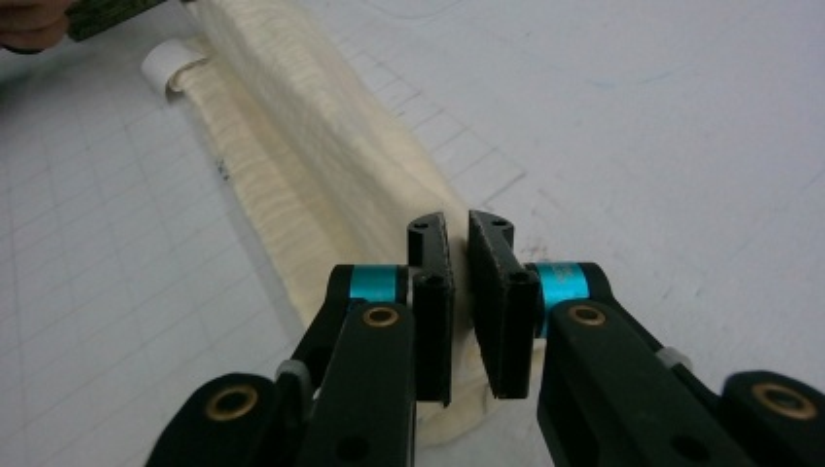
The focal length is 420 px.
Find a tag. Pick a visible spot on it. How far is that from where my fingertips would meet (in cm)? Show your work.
Where the fingertips would meet: pixel (445, 257), depth: about 11.2 cm
Tag: pixel (162, 65), depth: about 26.5 cm
Ahead = object depth - fingertip depth = 26.5 - 11.2 = 15.3 cm
Right of the fingertips: about -16.6 cm
Down from the fingertips: about -11.2 cm
Distance = sqrt(ahead^2 + right^2 + down^2) = sqrt(15.3^2 + (-16.6)^2 + (-11.2)^2) = 25.2 cm
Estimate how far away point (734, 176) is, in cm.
16.0
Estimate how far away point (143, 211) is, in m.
0.212
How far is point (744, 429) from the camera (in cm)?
5.1
